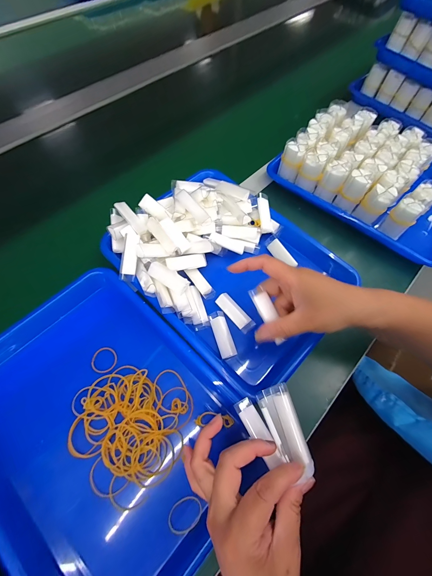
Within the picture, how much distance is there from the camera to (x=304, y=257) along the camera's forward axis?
0.397 m

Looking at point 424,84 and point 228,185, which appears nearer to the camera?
point 228,185

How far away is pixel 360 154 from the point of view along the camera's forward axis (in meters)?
0.395

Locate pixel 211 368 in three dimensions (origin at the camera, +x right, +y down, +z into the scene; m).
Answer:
(-0.005, 0.098, 0.298)

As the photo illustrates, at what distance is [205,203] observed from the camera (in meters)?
0.380

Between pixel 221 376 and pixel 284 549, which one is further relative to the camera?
pixel 221 376

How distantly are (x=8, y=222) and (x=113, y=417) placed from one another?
2.276 meters

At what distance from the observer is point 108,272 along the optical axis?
13.63 inches

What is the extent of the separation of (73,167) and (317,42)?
1981mm

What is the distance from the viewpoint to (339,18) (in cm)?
114.1

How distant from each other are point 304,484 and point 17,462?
31.1 cm

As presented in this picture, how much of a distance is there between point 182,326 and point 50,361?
22.1 cm

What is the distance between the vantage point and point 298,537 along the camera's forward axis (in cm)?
18.5

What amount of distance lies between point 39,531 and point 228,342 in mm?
271

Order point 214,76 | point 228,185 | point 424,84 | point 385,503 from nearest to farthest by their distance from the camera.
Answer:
point 385,503 < point 228,185 < point 424,84 < point 214,76

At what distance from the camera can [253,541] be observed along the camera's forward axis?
0.166 m

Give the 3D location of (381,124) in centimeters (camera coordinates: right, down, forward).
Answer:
(29.6, -29.2, 43.7)

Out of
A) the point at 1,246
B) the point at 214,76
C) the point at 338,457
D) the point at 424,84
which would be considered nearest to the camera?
the point at 338,457

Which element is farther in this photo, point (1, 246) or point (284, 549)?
point (1, 246)

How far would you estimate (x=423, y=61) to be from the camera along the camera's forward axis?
462 millimetres

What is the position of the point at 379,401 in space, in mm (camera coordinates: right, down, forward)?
(194, 135, 287)

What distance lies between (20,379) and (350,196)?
56.3 centimetres

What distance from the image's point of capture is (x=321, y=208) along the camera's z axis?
0.423 metres
